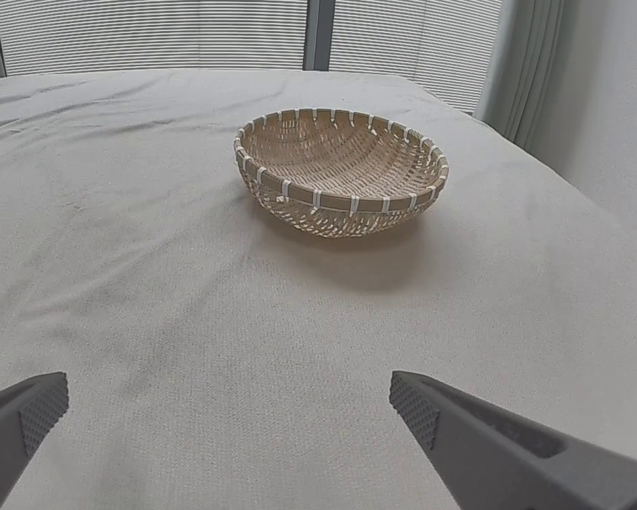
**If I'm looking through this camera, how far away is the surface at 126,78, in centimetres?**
96.0 centimetres

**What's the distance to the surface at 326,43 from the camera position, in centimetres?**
124.5 centimetres

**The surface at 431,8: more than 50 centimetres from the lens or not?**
yes

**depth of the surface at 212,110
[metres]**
0.724 metres

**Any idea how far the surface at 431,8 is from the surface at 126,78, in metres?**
1.271 metres

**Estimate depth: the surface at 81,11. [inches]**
38.6 inches

